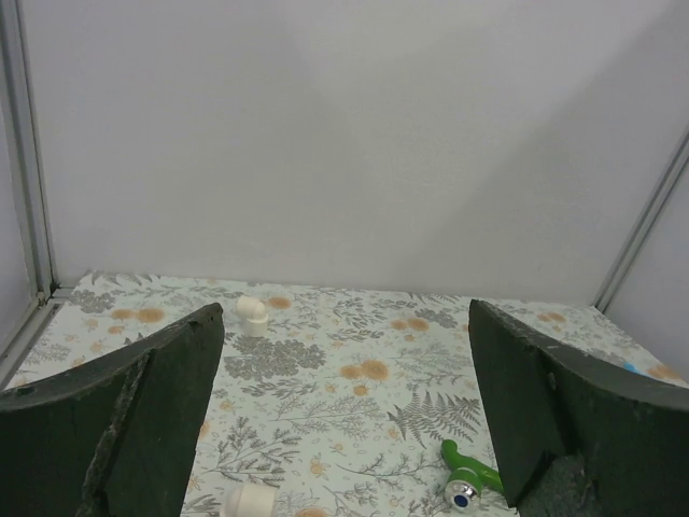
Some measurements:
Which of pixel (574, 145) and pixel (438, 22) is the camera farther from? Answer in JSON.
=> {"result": "pixel (574, 145)"}
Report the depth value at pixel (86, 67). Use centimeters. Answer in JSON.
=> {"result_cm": 59.4}
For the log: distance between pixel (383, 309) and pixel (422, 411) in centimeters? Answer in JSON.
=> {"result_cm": 25.3}
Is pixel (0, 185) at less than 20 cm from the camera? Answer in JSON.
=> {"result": false}
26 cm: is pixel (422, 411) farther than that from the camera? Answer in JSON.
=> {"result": true}
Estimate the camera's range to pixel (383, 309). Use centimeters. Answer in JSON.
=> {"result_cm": 81.5}
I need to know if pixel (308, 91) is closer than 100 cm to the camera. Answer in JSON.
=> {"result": true}
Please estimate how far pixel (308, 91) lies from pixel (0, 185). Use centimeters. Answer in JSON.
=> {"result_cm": 45.7}
